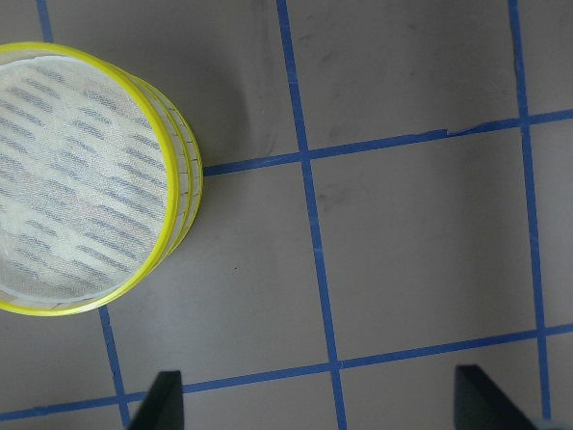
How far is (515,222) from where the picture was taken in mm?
487

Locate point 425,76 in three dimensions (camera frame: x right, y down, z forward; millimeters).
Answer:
(145, -144, 463)

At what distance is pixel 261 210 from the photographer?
47.9 centimetres

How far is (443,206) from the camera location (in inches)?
19.02

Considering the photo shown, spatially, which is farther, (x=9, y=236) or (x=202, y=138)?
(x=202, y=138)

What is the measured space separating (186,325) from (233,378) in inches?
3.20

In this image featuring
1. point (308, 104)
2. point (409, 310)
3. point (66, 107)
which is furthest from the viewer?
point (409, 310)

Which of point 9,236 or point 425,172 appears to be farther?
point 425,172

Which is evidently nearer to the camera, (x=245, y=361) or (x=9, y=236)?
(x=9, y=236)

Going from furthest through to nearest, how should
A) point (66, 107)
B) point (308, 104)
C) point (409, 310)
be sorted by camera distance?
1. point (409, 310)
2. point (308, 104)
3. point (66, 107)

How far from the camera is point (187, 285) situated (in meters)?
0.489

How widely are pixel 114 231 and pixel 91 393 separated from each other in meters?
0.228

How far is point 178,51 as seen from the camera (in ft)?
1.491

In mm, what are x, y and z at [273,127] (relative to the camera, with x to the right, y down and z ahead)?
(-14, -92, 467)

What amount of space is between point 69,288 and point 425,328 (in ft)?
1.213

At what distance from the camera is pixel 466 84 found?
18.33 inches

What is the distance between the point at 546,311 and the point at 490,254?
96 millimetres

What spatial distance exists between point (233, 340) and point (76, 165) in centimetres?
24.9

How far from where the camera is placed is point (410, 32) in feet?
1.498

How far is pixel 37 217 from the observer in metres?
0.390

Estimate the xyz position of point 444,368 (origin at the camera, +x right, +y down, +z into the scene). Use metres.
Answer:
(0.180, 0.175, 0.509)

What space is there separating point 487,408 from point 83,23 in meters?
0.487

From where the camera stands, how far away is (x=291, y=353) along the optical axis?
1.648 feet
